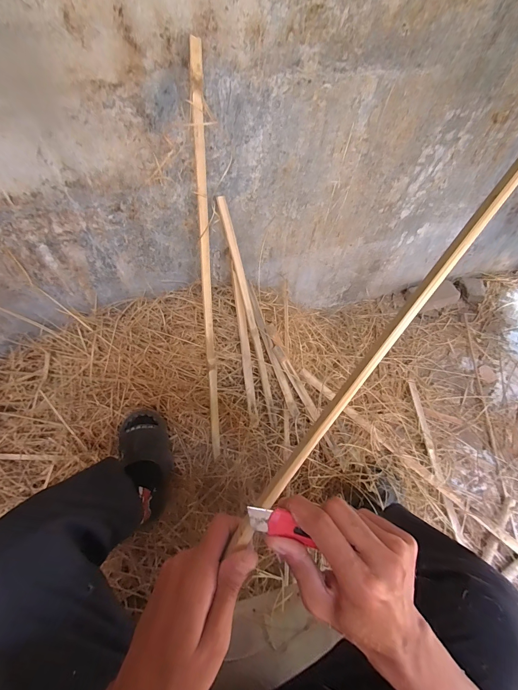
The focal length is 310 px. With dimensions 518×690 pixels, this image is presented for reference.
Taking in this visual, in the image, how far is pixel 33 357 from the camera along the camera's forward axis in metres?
0.91

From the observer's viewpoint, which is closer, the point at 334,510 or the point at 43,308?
the point at 334,510

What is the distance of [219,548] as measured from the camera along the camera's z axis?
256 mm

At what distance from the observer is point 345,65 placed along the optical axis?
1.996 feet

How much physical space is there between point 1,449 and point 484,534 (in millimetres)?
1303

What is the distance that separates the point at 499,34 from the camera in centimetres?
63.7

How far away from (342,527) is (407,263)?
1.17 m

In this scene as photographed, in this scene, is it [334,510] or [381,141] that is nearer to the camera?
[334,510]

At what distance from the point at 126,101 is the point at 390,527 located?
0.76 meters

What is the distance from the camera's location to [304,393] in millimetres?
908

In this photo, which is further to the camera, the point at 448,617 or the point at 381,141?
the point at 381,141

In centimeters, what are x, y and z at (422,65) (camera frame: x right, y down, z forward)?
(34.6, -59.1, 64.7)

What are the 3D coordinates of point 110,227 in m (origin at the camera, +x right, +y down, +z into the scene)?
(-0.358, -0.283, 0.739)

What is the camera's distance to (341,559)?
0.23m

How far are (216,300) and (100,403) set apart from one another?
43.7 cm

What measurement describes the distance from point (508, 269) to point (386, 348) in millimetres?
1613

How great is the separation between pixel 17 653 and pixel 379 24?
3.528ft

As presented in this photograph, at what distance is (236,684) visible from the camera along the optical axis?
0.49m

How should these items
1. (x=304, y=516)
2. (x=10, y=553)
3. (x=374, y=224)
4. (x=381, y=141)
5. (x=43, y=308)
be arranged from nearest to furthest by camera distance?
(x=304, y=516) < (x=10, y=553) < (x=381, y=141) < (x=43, y=308) < (x=374, y=224)

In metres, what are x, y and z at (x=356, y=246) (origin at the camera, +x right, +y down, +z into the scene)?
(0.333, -0.335, 1.039)

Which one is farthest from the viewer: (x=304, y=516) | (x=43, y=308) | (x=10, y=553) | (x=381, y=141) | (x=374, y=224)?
(x=374, y=224)

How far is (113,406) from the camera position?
85.3cm

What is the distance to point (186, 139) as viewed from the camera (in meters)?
0.64
